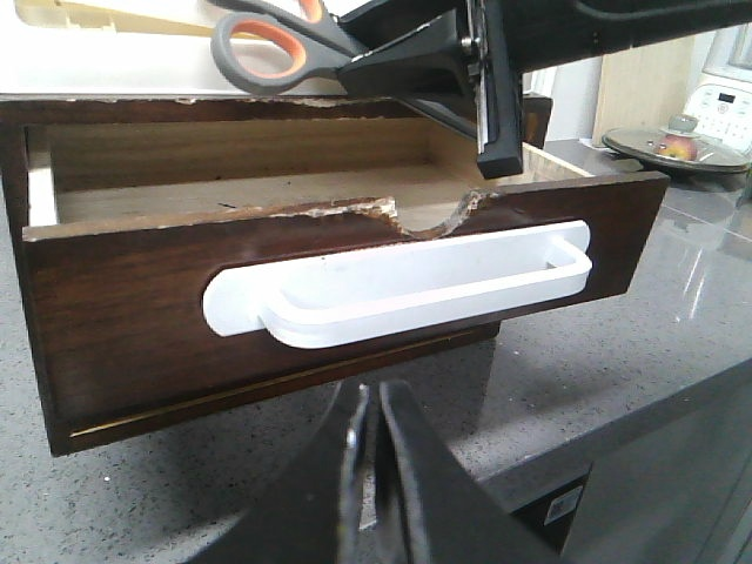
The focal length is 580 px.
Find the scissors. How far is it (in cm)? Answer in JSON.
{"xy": [264, 40], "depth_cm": 29.6}
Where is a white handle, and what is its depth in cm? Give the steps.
Location: (400, 283)
Edge pixels: (205, 319), (590, 261)
Size in the image = √((590 − 205)² + (319 − 261)²) = 389 px
True size ≈ 18.1 cm
Distance = focal length × true size ÷ size in the image = 580 × 18.1 ÷ 389 = 27.0 cm
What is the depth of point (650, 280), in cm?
66.2
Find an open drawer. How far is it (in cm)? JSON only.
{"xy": [131, 319], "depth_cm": 21.9}
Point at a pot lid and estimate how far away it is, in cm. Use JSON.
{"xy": [676, 146], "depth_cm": 112.1}
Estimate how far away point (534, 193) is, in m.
0.282
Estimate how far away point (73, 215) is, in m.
0.348
